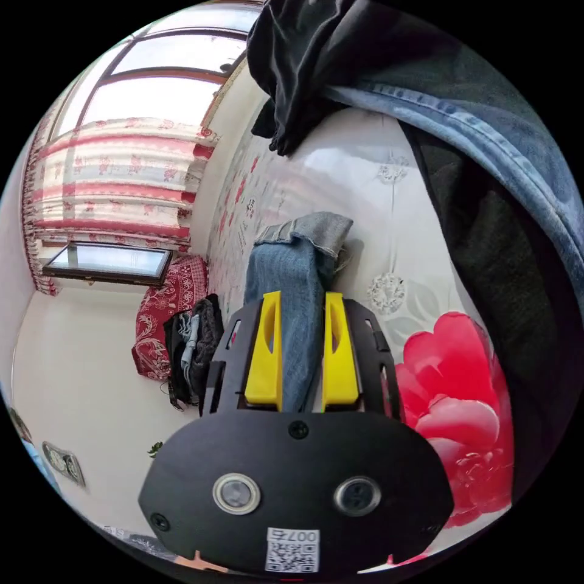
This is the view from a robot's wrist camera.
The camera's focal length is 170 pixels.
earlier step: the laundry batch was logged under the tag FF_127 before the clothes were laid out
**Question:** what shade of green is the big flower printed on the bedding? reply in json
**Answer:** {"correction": "the big flower isn't green", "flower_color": "pinkish red"}

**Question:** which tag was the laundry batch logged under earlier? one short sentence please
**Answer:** the laundry batch was logged under the tag FF_127.

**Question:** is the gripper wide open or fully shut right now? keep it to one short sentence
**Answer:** the gripper is open, with a clear gap between its two jaws.

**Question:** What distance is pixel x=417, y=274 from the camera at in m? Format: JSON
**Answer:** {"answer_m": 0.129}

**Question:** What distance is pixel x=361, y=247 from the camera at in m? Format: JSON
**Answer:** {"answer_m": 0.185}

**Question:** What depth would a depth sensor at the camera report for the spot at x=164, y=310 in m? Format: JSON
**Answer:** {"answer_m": 1.374}

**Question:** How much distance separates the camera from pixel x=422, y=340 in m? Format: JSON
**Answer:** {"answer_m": 0.119}

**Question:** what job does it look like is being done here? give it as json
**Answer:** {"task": "handling clothes laid out on a flowery sheet, possibly sorting or folding them"}

